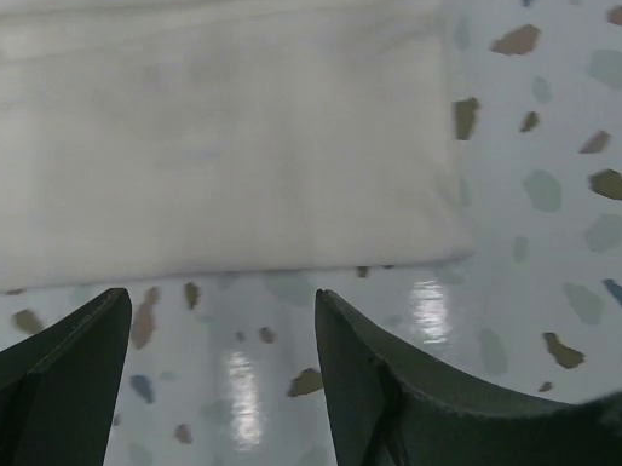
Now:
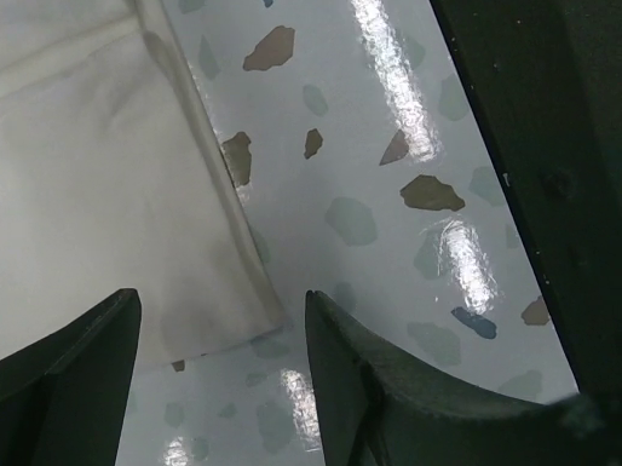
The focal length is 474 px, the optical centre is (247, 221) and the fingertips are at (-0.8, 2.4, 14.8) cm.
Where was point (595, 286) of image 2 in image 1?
out of view
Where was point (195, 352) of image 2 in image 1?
[383, 262]
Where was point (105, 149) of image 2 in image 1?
[362, 78]
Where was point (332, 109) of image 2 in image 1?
[553, 100]
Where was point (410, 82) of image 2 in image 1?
[620, 96]
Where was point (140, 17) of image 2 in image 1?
out of view
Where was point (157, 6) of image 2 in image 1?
out of view
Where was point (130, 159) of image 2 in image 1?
[379, 92]
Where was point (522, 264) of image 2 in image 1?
out of view
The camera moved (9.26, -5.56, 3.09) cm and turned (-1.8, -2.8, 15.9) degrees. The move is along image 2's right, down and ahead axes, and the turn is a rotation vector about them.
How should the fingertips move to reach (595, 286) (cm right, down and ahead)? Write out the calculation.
Same point in image 1: out of view, so can't triangulate
Depth ≈ 15.1 cm
Right of the camera ≈ 11.3 cm
Down from the camera ≈ 2.1 cm
From the fingertips = (right, down, depth) - fingertips = (11.3, 2.1, 15.1) - (-0.8, 2.4, 14.8) = (12.1, -0.3, 0.3) cm
Would the fingertips close on that exact spot? no
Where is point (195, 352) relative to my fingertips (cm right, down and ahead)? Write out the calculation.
Same point in image 1: (383, 262)
Lens distortion: small
Corrected for the turn = (383, 262) rotated by (1.8, 2.8, -15.9) degrees = (412, 205)
Disparity in x = 412 - 195 = 217 px
Pixels from centre = 412 - 247 = 165 px
Depth = (focal length * move right - pixels from centre * move ahead) / disparity = (474 * 9.26 - 165 * 3.09) / 217 = (4389.24 - 509.85) / 217 = 3879.39 / 217 = 17.9 cm
Right of the camera = (x - centre x) * depth / focal length = (195 - 247) * 17.9 / 474 = -2.0 cm
Down from the camera = (y - centre y) * depth / focal length = (352 - 221) * 17.9 / 474 = 4.9 cm
From the fingertips = (right, down, depth) - fingertips = (-2.0, 4.9, 17.9) - (-0.8, 2.4, 14.8) = (-1.2, 2.5, 3.1) cm
Would the fingertips close on that exact spot? no
